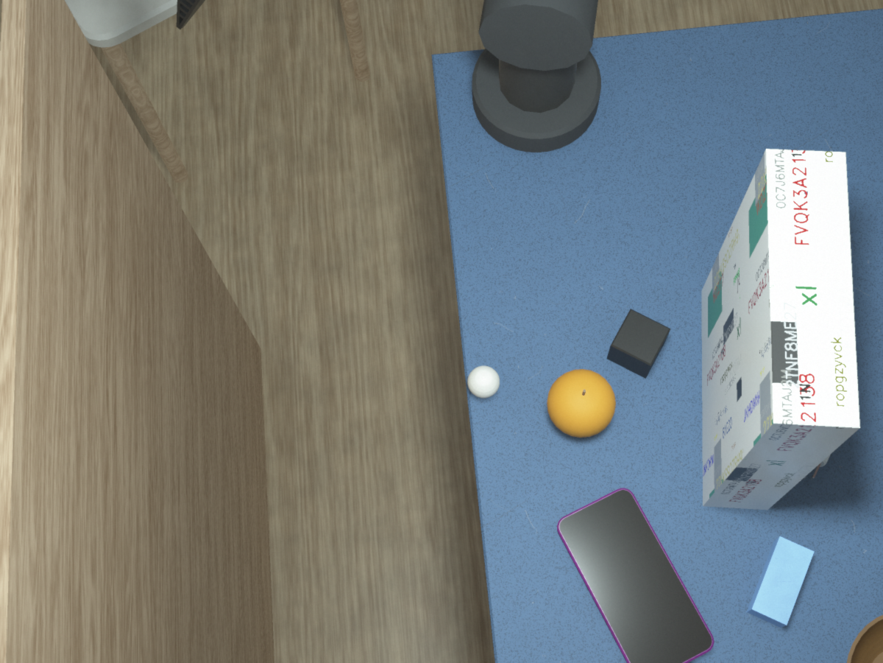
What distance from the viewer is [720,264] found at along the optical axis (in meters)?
1.007

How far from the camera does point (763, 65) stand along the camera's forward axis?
118.2cm

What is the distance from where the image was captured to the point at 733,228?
3.131 feet

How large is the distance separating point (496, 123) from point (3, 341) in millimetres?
501

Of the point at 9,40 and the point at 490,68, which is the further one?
the point at 490,68

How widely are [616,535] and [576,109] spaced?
0.404 meters

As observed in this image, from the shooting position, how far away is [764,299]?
0.823 m

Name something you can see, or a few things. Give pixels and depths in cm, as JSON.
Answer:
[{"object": "phone", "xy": [633, 581], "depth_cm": 100.9}, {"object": "block", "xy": [780, 582], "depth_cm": 99.2}]

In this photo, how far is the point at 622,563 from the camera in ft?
3.330

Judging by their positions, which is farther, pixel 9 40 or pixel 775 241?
pixel 9 40

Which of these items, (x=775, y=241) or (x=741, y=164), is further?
(x=741, y=164)

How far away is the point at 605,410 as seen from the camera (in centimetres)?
102.1

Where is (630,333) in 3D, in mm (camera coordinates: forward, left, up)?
(1051, -167, -2)

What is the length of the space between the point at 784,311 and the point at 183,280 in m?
0.861

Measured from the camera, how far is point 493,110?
1137mm

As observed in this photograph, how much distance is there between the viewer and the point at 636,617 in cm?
99.9

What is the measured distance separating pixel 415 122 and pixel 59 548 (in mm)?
1359

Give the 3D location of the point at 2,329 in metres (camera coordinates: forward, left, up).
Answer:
(0.879, 0.325, 0.001)
